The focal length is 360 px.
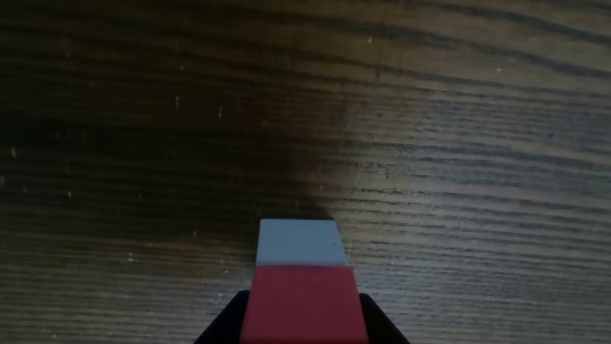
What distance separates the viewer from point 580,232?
134 millimetres

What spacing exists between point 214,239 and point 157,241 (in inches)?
0.79

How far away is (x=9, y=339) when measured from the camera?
133mm

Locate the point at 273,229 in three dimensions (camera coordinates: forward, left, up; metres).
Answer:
(0.117, 0.010, -0.019)

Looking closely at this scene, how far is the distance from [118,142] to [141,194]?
0.018m

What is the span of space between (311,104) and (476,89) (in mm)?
52

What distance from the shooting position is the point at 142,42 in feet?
0.340

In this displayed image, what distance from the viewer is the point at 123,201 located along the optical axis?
0.389 feet

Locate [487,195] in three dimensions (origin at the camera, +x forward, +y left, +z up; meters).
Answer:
(0.127, -0.064, -0.008)

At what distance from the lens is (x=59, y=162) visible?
11.3 centimetres

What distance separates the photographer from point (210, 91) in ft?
0.359

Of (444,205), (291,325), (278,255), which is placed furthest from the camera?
(444,205)

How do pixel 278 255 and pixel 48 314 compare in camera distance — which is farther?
pixel 48 314

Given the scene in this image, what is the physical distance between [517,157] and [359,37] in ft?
0.222

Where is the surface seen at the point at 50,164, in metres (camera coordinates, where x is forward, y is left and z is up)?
(0.113, 0.082, 0.002)

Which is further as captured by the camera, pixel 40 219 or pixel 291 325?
pixel 40 219

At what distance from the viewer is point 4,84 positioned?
0.344 feet

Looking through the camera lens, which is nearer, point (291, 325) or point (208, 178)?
point (291, 325)

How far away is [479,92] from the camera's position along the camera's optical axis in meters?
0.115

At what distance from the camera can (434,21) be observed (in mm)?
107

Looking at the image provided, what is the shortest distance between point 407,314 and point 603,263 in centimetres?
7.9

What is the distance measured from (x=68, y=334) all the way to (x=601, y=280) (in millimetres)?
210

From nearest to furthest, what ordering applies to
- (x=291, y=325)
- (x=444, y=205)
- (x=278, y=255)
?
(x=291, y=325) < (x=278, y=255) < (x=444, y=205)
